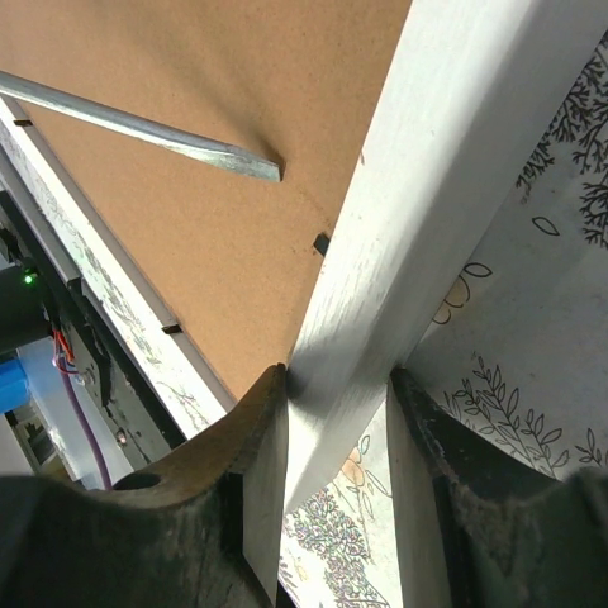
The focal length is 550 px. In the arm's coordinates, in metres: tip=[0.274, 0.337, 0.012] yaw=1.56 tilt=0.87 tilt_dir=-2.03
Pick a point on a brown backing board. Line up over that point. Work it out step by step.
Brown backing board: at (255, 72)
Where the gripper would land: (374, 358)
Offset right in the image ≈ -0.046 m
Offset up in the image ≈ 0.072 m
Image right, in the arm's axes = (cos(yaw), sin(yaw)) = (cos(1.56), sin(1.56)) = (0.011, 1.000)
Image up, in the arm's axes = (-sin(yaw), cos(yaw)) = (-1.000, 0.011)
Move = offset right * image right + offset up * image up = -0.046 * (0.011, 1.000) + 0.072 * (-1.000, 0.011) = (-0.073, -0.045) m
Goal = tip + move = (0.274, 0.337) + (-0.073, -0.045) = (0.201, 0.292) m
Distance to move = sqrt((-0.073)^2 + (-0.045)^2) = 0.086 m
Lined up before moving (within 0.02 m)? 0.086 >= 0.02, so no
